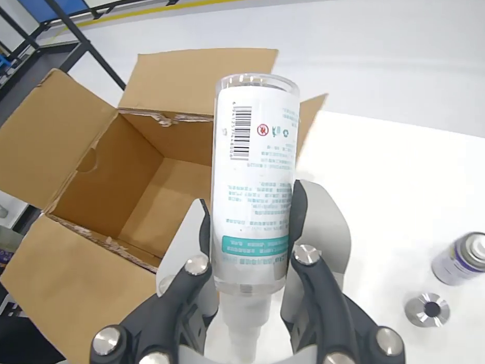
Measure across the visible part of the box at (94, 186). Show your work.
Real size ≈ 46.8 cm
Endpoints: (12, 295), (199, 50)
Size in pixels = sqrt((199 - 12)^2 + (295 - 50)^2) = 308 px
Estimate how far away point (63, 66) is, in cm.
72.2
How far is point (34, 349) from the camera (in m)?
0.782
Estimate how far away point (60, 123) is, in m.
0.429
